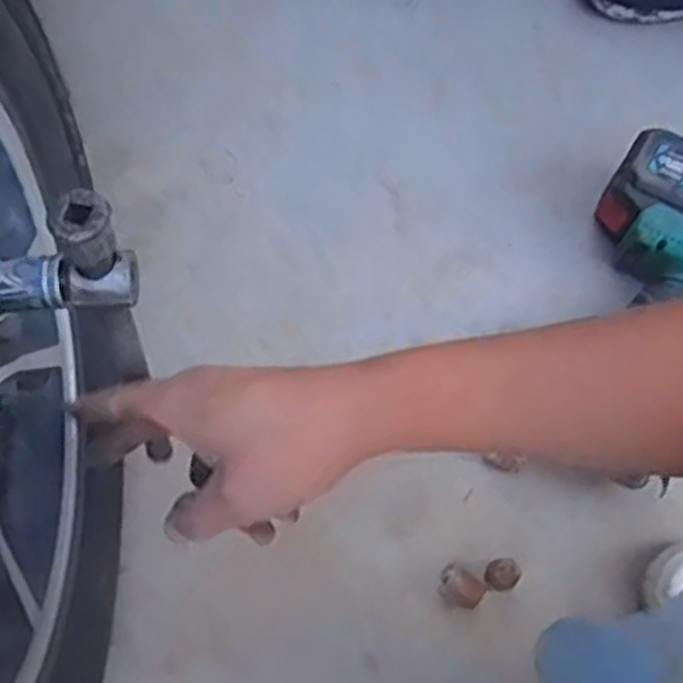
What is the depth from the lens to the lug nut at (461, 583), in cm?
59.5
